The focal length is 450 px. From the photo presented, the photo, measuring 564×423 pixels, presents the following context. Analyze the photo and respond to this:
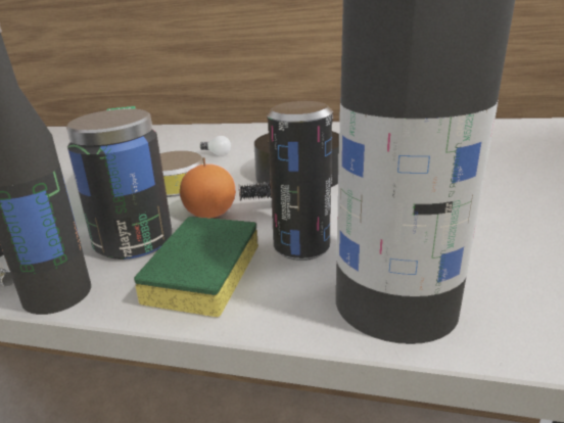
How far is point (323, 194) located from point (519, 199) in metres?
0.247

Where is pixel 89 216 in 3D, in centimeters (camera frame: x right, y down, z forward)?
(-18.1, 0.4, 40.6)

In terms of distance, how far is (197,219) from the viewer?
0.438 meters

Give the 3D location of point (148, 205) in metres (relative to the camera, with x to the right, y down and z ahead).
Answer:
(-0.124, -0.005, 0.411)

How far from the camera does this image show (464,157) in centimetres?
26.7

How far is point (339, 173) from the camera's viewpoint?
1.017 ft

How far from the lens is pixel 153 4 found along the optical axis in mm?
867

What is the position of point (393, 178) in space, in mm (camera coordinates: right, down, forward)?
(63, -19, 272)

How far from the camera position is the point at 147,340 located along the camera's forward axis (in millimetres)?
331

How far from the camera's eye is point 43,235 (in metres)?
0.325

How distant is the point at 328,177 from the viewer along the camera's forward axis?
39.2 centimetres

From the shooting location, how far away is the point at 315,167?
37.6cm

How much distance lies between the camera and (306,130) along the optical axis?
360mm
